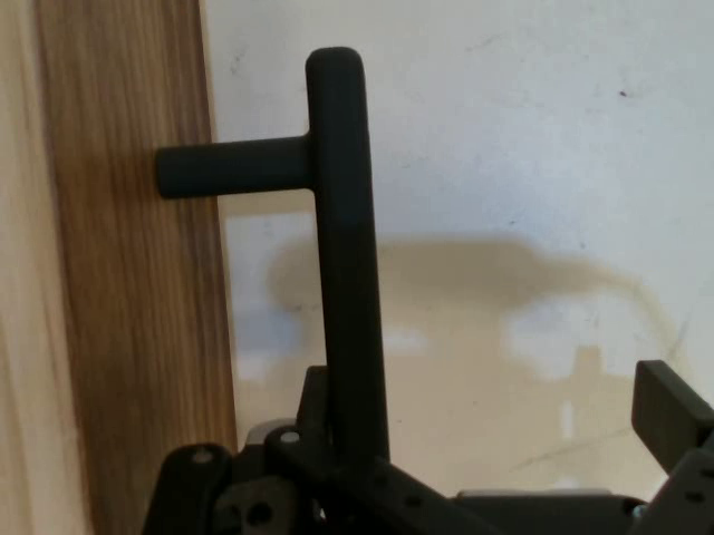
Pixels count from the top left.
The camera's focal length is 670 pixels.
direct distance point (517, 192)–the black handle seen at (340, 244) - 10.0 cm
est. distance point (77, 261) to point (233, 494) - 6.0 cm
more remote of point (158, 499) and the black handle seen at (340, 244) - The black handle seen at (340, 244)
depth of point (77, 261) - 14.0 cm
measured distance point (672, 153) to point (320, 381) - 14.5 cm
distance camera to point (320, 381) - 16.3 cm
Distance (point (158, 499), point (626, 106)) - 19.2 cm
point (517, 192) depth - 23.3 cm
